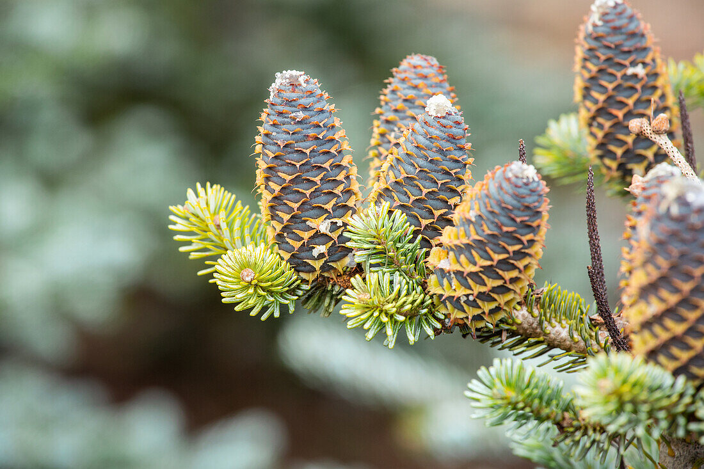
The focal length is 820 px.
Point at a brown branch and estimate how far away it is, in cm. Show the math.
Position in the image: (599, 268)
Edge pixels: (589, 167), (617, 350)
Span in pixels = sqrt((617 - 589)**2 + (350 - 167)**2) = 185 px
True span ~ 5.4 cm
Distance from the camera = focal length * true span / span in pixels = 820 * 5.4 / 185 = 23.9 cm
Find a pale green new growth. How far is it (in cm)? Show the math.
Position in the image: (536, 406)
Edge pixels: (477, 375), (622, 450)
Span in pixels = sqrt((622 - 477)**2 + (450 - 375)**2) = 163 px
True span ~ 4.8 cm
Distance from the camera = focal length * true span / span in pixels = 820 * 4.8 / 163 = 24.1 cm
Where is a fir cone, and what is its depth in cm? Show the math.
Position in the image: (304, 176)
Edge pixels: (292, 70), (317, 274)
Span in pixels = sqrt((317 - 292)**2 + (274 - 70)**2) = 206 px
True span ~ 6.7 cm
Distance from the camera = focal length * true span / span in pixels = 820 * 6.7 / 206 = 26.7 cm
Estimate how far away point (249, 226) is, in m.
0.303
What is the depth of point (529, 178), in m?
0.231
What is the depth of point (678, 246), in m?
0.203
